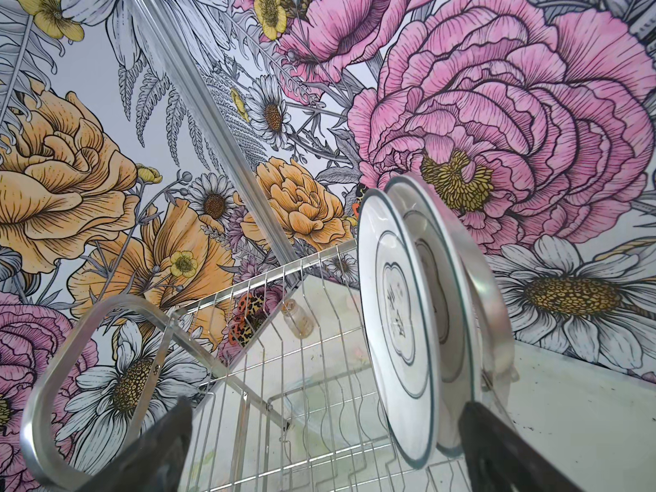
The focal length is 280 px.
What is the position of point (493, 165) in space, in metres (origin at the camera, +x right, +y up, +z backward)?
(0.204, 0.092, -0.344)

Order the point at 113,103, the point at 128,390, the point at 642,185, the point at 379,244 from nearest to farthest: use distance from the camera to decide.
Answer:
the point at 379,244
the point at 642,185
the point at 113,103
the point at 128,390

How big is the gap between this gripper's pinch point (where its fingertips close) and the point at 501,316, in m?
0.105

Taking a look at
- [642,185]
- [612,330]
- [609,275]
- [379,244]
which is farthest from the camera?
[612,330]

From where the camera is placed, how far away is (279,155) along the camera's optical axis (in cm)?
56.3

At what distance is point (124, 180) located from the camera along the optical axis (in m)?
0.495

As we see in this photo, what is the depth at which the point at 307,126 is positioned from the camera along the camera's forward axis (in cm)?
47.6

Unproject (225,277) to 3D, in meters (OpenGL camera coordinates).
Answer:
(-0.250, -0.074, -0.670)

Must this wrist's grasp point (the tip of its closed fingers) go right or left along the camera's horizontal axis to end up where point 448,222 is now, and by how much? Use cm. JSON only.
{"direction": "right", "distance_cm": 6.3}

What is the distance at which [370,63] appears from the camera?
356 mm

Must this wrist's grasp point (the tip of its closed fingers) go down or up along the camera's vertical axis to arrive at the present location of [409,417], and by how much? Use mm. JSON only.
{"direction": "down", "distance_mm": 55}

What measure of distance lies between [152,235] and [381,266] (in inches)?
19.84

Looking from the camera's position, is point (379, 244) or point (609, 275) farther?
point (609, 275)

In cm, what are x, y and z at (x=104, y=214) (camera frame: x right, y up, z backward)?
(-38.7, 5.0, -47.8)

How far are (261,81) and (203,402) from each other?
639 millimetres

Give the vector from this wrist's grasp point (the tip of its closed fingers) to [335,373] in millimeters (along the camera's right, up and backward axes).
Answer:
(17, -194, -471)

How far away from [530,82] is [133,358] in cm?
73.7

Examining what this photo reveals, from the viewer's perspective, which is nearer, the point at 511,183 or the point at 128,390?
the point at 511,183

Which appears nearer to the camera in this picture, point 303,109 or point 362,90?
point 362,90

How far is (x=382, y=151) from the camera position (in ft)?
1.395

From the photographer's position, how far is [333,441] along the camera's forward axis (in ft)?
1.530

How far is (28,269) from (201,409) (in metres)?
0.410

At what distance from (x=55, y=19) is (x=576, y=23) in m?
0.641

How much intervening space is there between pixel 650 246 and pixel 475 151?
20.5cm

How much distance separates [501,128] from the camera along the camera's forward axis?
316 mm

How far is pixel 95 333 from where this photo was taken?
48.9cm

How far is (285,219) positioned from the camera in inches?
27.77
